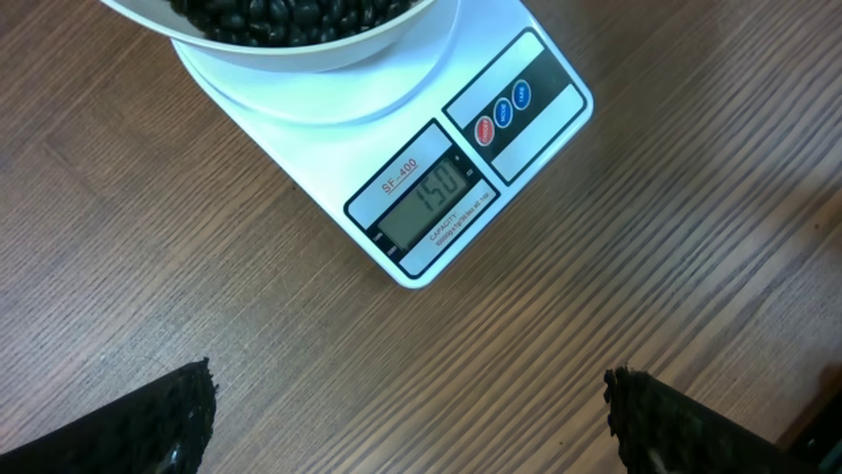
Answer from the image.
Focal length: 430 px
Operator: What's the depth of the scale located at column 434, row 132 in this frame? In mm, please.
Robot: 223 millimeters.
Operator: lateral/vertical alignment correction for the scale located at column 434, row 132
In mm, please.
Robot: Right by 7 millimeters and up by 24 millimeters.
